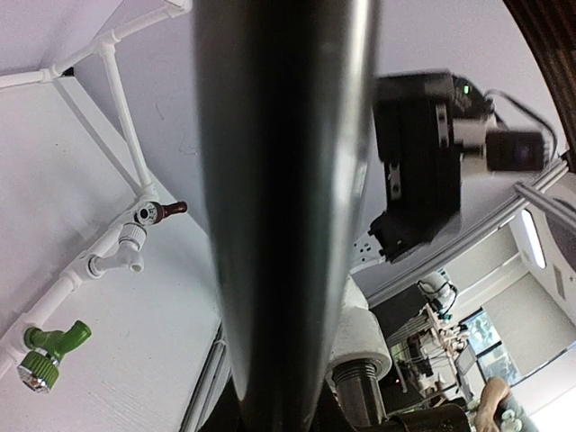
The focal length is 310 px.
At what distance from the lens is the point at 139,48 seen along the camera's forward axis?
0.630 m

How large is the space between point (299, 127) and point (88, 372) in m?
0.457

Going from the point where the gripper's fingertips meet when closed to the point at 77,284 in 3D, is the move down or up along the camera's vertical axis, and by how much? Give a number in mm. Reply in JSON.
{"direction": "down", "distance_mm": 56}

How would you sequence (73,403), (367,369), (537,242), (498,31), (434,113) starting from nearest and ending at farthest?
(367,369)
(434,113)
(73,403)
(498,31)
(537,242)

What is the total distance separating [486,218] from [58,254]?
0.953 meters

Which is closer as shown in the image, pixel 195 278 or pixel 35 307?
pixel 35 307

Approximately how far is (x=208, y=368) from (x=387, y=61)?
717 millimetres

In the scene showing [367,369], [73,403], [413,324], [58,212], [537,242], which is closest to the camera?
[367,369]

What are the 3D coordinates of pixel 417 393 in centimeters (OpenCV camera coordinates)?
(116.5, 155.8, 211.0)

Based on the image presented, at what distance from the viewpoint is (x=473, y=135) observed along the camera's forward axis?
20.5cm

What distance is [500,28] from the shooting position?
1.654ft

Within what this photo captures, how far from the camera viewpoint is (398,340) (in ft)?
9.033

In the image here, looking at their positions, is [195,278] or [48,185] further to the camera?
[195,278]

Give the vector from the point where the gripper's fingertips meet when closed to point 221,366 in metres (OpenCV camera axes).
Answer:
(-0.110, 0.243, 0.428)

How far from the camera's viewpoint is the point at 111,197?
55.9 cm

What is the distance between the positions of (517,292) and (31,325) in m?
5.808

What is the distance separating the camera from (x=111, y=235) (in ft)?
1.562

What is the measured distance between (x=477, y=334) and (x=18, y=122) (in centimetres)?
562.6

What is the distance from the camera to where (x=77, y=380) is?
30.3 centimetres

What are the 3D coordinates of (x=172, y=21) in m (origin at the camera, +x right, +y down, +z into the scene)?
(-0.256, -0.450, 0.603)

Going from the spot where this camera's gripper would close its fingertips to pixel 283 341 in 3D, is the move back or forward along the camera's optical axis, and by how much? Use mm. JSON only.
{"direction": "back", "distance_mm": 50}

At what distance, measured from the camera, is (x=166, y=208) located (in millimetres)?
489

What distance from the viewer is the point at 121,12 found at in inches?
23.73

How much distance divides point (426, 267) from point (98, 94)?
3.263 ft

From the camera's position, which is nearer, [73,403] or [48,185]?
[73,403]

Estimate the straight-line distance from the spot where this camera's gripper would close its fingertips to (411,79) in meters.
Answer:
0.197

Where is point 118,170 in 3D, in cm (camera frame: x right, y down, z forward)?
(-36.3, -8.9, 61.9)
